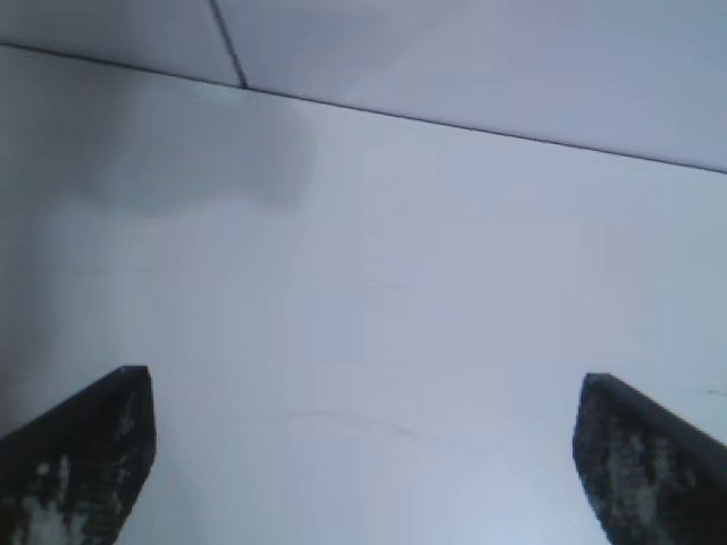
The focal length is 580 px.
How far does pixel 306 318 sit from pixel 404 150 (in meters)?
0.134

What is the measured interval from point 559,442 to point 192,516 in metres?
0.210

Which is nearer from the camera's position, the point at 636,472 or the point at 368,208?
the point at 636,472

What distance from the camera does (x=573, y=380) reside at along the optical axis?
1.119 feet

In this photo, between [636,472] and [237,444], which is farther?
[237,444]

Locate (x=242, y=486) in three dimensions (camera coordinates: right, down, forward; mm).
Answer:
(-69, 126, 325)

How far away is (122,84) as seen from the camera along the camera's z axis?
0.391m

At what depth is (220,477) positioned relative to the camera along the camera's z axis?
325 millimetres

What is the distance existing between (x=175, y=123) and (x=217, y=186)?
0.180ft

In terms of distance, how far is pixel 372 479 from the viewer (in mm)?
329

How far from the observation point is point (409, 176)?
386mm

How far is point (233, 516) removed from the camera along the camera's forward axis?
323 millimetres

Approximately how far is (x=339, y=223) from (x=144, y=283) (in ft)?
0.409

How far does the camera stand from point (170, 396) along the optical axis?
13.01 inches

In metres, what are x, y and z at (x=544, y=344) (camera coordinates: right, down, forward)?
(0.104, 0.050, 0.342)

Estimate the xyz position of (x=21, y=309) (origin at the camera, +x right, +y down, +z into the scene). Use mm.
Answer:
(-209, 30, 355)

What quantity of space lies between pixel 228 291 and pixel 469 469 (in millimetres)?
175

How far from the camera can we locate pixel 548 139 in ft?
1.315

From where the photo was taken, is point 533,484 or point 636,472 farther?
point 533,484

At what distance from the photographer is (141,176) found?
377mm

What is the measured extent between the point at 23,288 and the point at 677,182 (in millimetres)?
418
